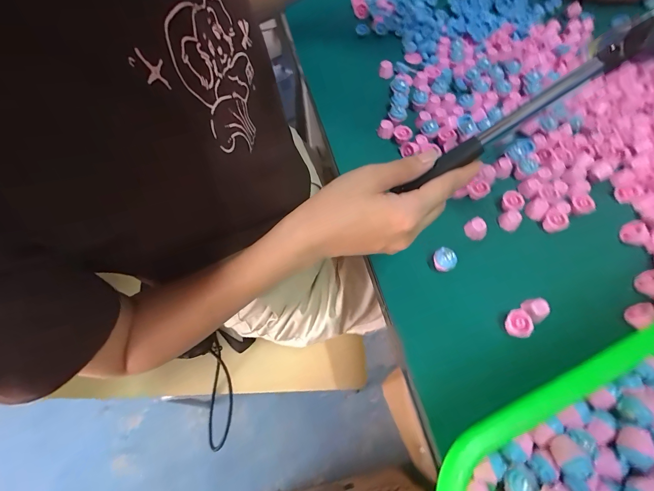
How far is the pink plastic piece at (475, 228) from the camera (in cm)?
30.9
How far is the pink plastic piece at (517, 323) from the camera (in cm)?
26.7
